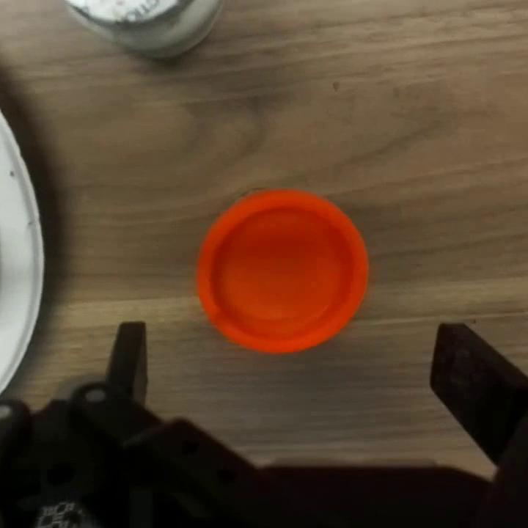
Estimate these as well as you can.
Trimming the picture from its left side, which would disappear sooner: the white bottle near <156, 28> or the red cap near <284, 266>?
The white bottle

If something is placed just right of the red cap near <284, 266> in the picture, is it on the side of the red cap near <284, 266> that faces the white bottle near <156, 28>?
No

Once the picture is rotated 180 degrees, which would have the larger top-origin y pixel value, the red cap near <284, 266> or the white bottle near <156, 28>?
The white bottle

